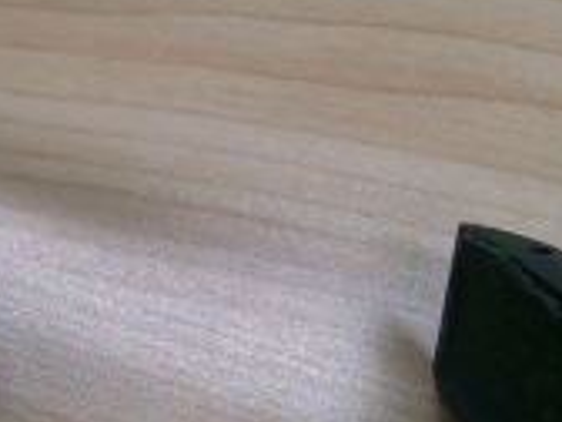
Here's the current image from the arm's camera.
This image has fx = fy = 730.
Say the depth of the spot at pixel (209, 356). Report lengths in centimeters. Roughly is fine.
The spot at pixel (209, 356) sits about 11 centimeters away.

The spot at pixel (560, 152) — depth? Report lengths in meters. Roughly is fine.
Depth: 0.14 meters.

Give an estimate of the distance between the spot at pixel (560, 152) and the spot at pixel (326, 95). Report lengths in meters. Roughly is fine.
Straight line: 0.04 meters.

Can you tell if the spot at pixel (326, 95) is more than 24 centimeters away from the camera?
No

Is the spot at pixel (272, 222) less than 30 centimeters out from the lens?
Yes

